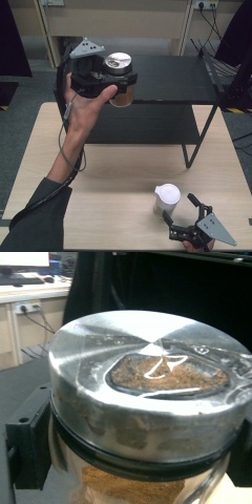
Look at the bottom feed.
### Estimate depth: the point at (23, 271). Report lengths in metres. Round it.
1.77 m

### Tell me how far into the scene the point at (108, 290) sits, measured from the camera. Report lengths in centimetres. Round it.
147 cm

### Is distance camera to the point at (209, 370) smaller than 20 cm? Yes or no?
yes

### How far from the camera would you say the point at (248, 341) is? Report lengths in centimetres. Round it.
108 cm

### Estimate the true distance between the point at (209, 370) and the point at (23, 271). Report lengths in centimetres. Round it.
207 cm

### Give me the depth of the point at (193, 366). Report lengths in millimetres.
74 mm

